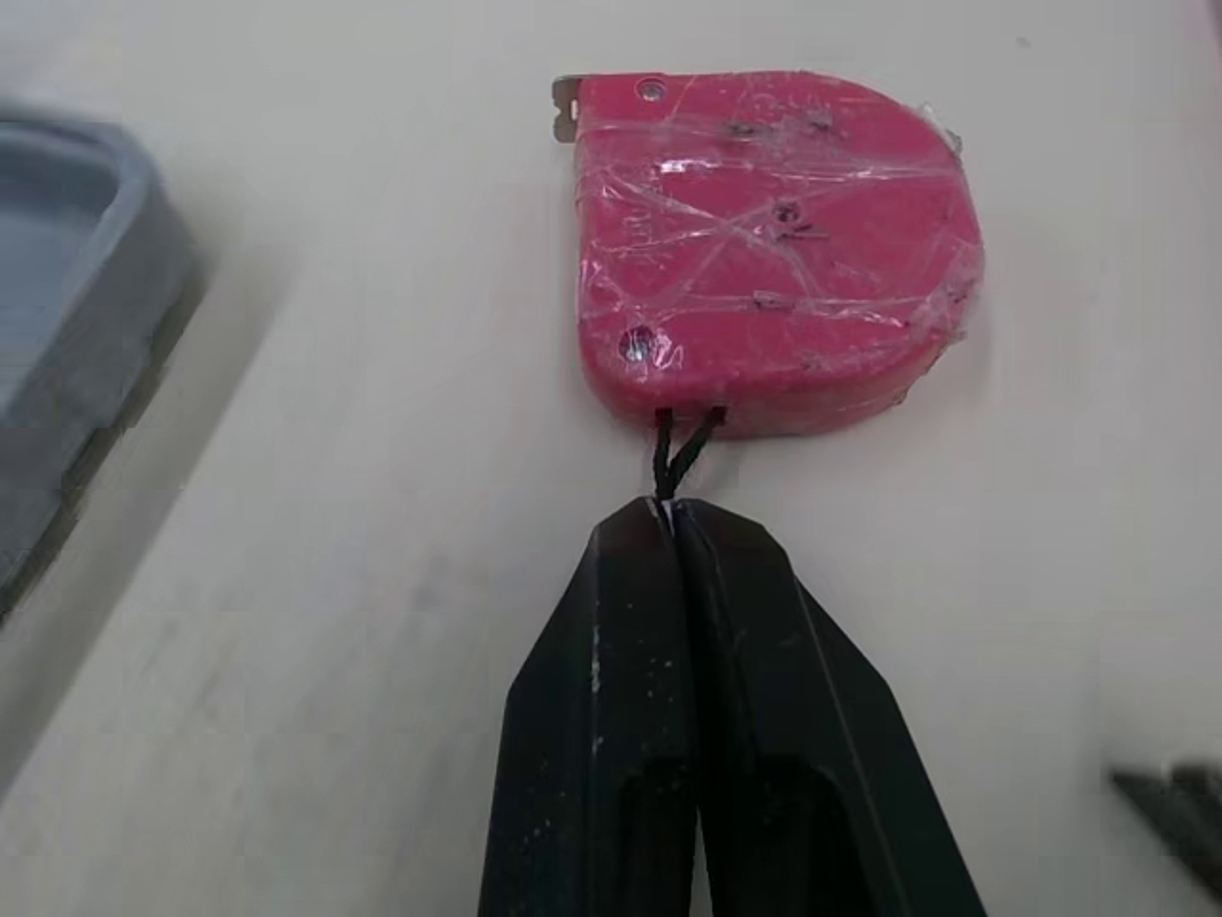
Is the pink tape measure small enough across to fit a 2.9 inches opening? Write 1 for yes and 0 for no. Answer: 1
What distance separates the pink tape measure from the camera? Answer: 4.1 inches.
